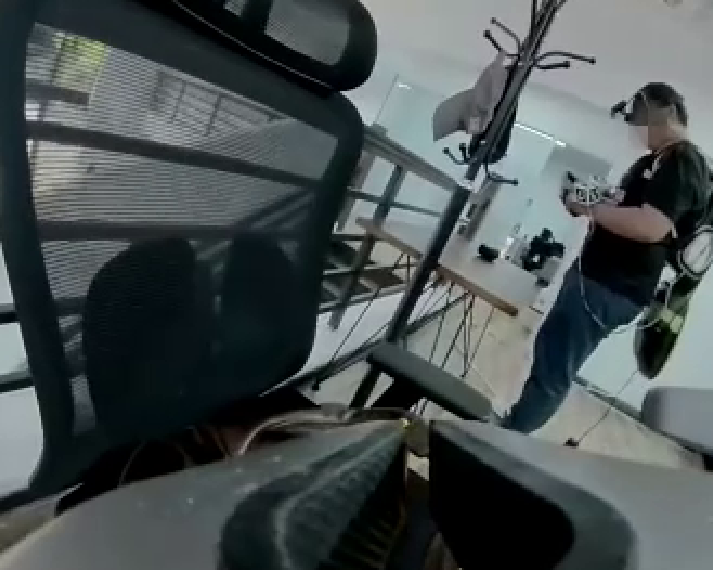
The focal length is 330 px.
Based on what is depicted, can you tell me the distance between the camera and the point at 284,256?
0.508 meters

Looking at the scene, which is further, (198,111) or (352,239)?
(352,239)

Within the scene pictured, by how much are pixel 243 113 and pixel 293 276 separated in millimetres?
257

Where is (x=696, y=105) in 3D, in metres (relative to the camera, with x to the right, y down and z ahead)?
(2.661, -1.413, 1.521)

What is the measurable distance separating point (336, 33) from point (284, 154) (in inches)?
7.83

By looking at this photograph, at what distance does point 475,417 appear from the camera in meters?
0.501

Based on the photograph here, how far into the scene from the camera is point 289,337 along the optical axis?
0.566 meters

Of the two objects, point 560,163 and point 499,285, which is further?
point 560,163

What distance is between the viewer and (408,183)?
5.723ft

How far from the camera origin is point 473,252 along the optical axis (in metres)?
1.416

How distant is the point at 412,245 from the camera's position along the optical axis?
1.002 m

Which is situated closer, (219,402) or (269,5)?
(269,5)

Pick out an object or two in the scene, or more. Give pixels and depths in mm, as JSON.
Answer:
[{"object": "bag", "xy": [256, 438], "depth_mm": 356}]

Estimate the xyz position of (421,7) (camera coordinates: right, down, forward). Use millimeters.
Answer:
(600, -2978, 2762)

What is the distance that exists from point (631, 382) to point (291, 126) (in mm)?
3043

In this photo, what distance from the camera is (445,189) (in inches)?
71.83

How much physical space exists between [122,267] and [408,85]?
4080 mm

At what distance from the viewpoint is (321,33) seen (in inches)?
15.55
